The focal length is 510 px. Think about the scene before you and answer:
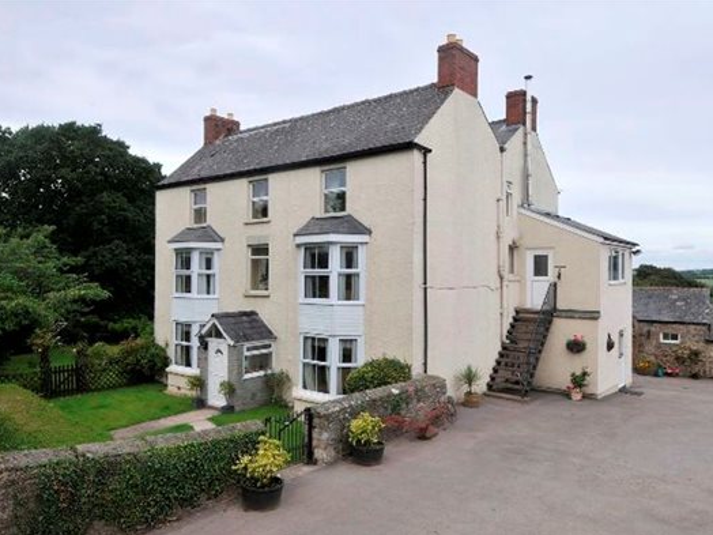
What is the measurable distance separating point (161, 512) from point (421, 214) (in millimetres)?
10665

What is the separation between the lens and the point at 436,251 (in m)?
16.3

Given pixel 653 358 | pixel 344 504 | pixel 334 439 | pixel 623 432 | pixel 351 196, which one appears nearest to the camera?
pixel 344 504

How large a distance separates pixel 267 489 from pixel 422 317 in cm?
828

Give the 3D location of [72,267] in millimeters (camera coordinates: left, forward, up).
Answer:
(17851, 32099, 2)

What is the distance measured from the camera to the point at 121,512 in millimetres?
7601

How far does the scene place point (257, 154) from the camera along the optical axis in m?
20.5

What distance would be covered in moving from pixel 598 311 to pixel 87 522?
16899 millimetres

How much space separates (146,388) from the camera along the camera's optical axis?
2151cm

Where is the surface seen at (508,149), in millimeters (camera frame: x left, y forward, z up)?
(-6307, 21097, 4920)

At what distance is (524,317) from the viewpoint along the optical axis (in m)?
20.2

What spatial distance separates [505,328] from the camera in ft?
65.6

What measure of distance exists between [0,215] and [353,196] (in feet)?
88.7

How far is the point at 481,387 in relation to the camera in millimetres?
18189

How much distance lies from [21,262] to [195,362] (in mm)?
8121

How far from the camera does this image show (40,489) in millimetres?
7028

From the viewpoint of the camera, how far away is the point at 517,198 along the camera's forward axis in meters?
21.5

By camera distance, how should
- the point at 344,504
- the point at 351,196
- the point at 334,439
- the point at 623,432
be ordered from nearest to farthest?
the point at 344,504 → the point at 334,439 → the point at 623,432 → the point at 351,196

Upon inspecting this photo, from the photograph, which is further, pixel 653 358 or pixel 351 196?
pixel 653 358

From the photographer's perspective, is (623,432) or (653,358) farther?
(653,358)

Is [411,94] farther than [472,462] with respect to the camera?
Yes

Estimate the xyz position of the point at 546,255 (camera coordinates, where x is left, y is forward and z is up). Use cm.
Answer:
(-748, 1998, 48)

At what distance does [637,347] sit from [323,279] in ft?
66.2
